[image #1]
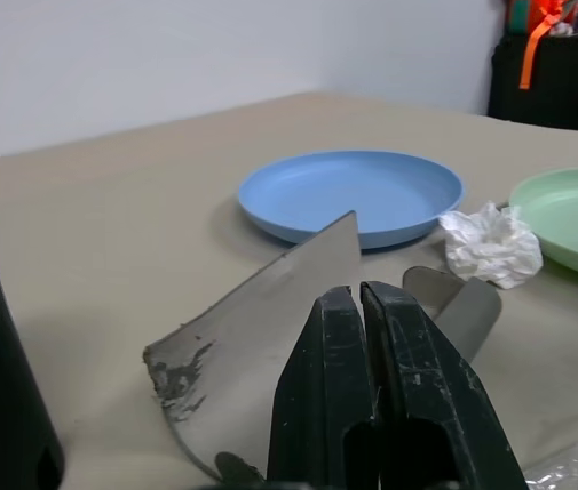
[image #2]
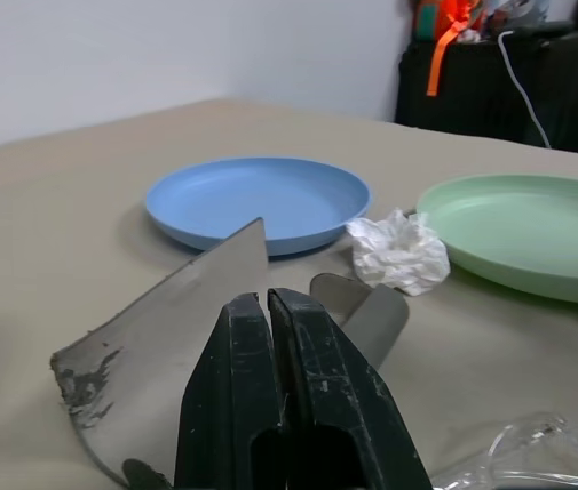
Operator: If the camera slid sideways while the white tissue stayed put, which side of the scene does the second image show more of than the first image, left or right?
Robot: right
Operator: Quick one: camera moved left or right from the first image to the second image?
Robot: right
